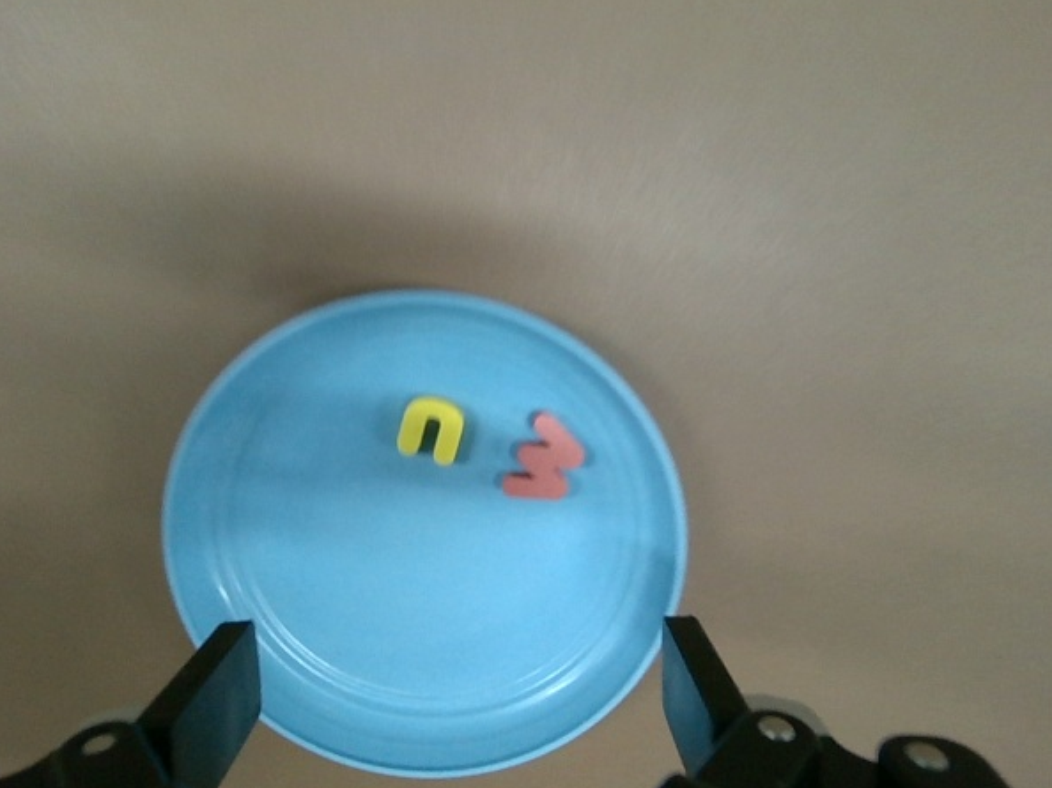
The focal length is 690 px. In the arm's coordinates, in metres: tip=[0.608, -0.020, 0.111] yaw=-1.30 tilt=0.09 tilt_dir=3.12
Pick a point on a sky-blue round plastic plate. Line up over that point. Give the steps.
Sky-blue round plastic plate: at (291, 553)
Where the gripper would land: (483, 473)
Gap right in the picture ≈ -0.080 m
Gap up in the picture ≈ -0.033 m
Picture right, in the arm's axes = (cos(yaw), sin(yaw)) = (cos(-1.30), sin(-1.30)) = (0.267, -0.964)
Picture up, in the arm's axes = (-sin(yaw), cos(yaw)) = (0.964, 0.267)
Move = gap right * picture right + gap up * picture up = -0.080 * (0.267, -0.964) + (-0.033) * (0.964, 0.267) = (-0.053, 0.068) m
Target = tip + move = (0.608, -0.020) + (-0.053, 0.068) = (0.555, 0.048) m
Distance to move = sqrt((-0.053)^2 + 0.068^2) = 0.086 m
Lined up already (within 0.02 m)? 0.086 >= 0.02, so no
